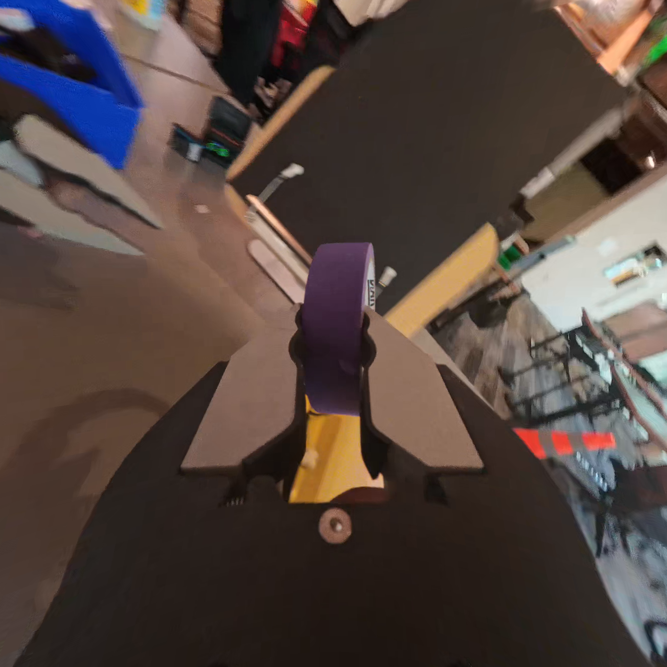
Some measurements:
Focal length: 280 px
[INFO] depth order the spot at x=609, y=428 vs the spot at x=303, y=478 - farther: spot at x=609, y=428
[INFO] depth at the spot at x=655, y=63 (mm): 3568
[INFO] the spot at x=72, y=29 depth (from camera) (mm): 395
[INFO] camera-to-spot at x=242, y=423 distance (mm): 73
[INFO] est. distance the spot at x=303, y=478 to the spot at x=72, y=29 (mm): 687
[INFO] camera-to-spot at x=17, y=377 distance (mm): 231
